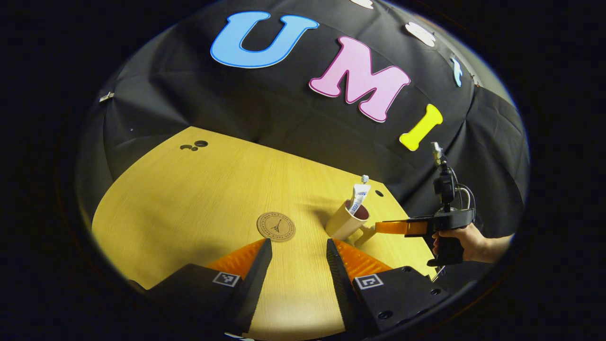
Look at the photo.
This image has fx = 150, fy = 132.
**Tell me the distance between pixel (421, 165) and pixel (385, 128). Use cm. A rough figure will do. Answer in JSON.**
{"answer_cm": 42}

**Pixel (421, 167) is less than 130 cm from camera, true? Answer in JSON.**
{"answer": true}

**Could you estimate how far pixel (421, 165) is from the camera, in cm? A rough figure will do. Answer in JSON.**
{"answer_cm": 73}

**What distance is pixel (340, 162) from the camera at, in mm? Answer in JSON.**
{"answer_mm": 729}

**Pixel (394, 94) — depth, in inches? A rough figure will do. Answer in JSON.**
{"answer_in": 18}

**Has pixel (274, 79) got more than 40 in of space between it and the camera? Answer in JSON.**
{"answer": false}

